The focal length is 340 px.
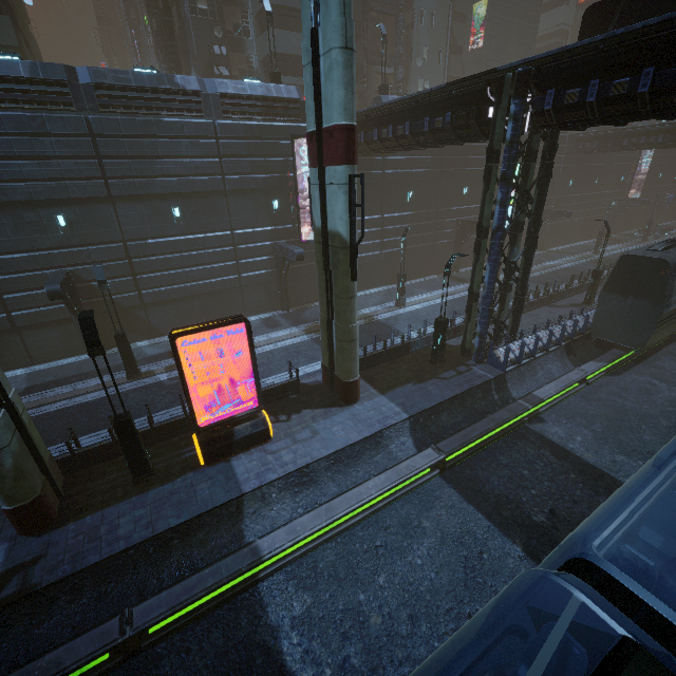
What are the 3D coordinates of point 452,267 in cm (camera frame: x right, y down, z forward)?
(1117, -684, 3294)

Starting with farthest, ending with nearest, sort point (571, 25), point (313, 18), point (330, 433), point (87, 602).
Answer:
1. point (571, 25)
2. point (330, 433)
3. point (313, 18)
4. point (87, 602)

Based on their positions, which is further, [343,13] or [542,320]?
[542,320]

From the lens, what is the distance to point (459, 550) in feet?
32.1

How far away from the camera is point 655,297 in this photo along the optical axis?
1639cm

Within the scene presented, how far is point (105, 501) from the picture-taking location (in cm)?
1048

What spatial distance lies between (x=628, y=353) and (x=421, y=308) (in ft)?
39.0

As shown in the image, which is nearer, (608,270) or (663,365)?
(663,365)

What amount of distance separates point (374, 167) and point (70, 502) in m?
25.5

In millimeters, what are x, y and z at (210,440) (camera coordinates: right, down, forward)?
(-4319, 3494, 11469)

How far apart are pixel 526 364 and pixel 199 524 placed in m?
16.0

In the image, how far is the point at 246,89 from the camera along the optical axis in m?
19.8

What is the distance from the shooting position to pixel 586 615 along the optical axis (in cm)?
414

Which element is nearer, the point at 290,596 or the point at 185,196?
the point at 290,596

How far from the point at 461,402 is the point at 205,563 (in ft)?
36.7

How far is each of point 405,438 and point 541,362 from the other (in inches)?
373

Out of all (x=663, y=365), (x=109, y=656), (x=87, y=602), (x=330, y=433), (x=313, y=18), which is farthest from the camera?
(x=663, y=365)

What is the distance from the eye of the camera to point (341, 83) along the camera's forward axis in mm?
9633

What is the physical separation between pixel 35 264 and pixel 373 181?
2139 centimetres

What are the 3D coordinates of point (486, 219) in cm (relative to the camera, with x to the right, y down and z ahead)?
(646, -517, 1470)

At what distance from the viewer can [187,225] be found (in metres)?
20.2

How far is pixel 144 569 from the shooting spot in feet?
30.1

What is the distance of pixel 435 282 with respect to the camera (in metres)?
30.2
